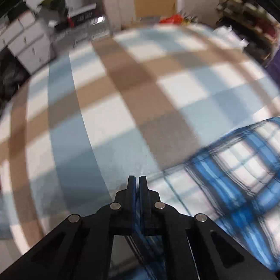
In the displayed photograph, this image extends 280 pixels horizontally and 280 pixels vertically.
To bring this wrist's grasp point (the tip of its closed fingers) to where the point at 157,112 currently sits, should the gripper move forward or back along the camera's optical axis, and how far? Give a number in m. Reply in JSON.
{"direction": "forward", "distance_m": 0.029}

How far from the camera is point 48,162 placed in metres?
0.149

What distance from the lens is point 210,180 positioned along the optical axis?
0.118m

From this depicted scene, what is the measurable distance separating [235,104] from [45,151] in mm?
280

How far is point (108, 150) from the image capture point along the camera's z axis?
146 mm

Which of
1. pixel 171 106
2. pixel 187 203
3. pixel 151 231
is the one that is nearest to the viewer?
pixel 151 231

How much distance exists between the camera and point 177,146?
0.139 meters

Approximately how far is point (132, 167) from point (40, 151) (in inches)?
5.60

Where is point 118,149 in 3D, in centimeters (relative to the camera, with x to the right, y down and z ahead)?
(-2.3, 1.0, 14.5)

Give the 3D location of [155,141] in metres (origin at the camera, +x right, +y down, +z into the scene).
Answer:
(0.016, 0.002, 0.144)

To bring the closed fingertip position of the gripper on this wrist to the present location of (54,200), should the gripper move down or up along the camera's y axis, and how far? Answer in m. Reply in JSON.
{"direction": "down", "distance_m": 0.034}

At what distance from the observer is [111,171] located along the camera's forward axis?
0.449ft

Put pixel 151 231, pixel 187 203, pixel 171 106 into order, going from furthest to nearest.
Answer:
pixel 171 106, pixel 187 203, pixel 151 231

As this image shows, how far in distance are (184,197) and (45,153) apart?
188mm

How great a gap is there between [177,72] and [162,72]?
0.081 feet

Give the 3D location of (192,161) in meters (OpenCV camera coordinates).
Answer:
(0.054, 0.022, 0.130)

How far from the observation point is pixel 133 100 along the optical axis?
0.168 metres

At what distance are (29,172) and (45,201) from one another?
0.190 feet

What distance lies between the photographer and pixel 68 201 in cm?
12.8

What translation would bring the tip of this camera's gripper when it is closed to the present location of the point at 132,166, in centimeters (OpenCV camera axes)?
(-0.3, -1.4, 0.8)

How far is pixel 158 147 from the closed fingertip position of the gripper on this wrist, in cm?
4.2

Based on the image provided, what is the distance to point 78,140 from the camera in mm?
156

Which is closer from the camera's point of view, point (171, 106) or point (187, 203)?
point (187, 203)

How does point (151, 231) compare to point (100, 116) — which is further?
point (100, 116)

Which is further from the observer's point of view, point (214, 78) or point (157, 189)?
point (214, 78)

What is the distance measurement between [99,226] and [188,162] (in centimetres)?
10.5

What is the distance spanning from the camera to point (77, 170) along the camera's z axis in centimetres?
14.2
